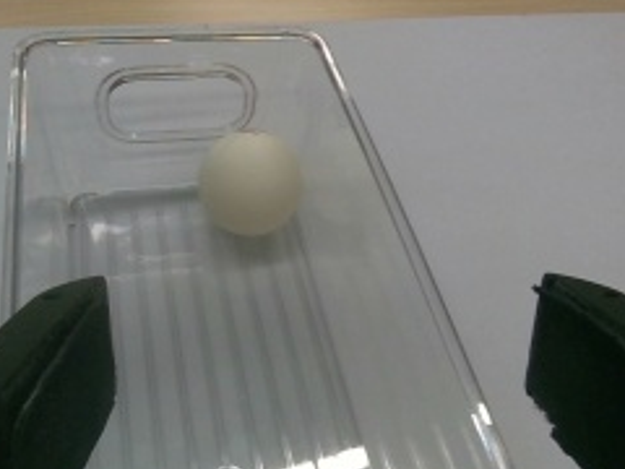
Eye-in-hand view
Operator: How far off is the white ball at [251, 183] from the tray at [298, 449]?
Robot: About 9.6 centimetres.
Operator: Measure the width of the white ball at [251, 183] from the image.
Robot: About 3.9 centimetres.
